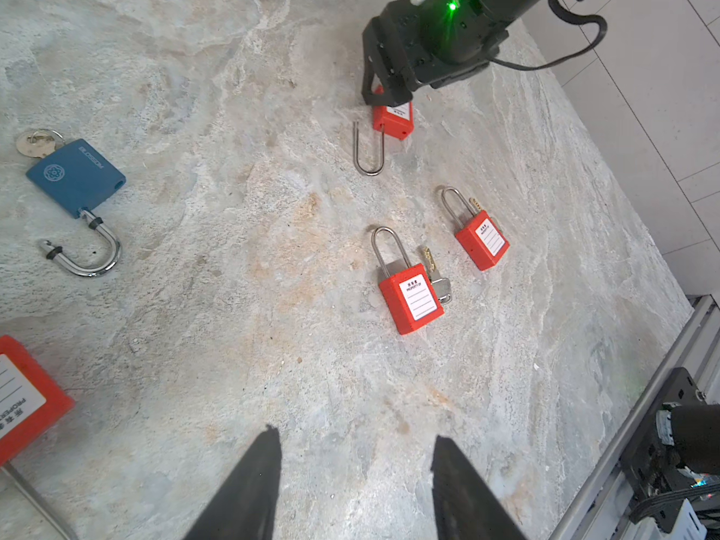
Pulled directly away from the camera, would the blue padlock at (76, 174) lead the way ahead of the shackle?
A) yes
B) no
B)
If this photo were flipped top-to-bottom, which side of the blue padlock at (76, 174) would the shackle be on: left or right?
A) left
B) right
B)
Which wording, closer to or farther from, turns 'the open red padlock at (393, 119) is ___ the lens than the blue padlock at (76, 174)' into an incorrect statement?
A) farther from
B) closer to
B)
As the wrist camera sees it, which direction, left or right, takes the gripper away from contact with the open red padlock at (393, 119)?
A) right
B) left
B)
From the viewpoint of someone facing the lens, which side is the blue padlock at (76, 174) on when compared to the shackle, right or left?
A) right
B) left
A)
